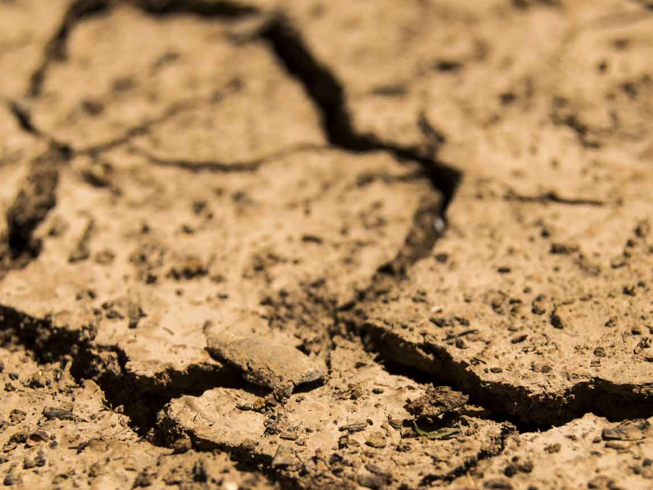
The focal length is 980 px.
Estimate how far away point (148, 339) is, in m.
0.213
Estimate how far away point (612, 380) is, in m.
0.200
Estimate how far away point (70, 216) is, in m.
0.243
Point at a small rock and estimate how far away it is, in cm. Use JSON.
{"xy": [264, 360], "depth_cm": 20.8}
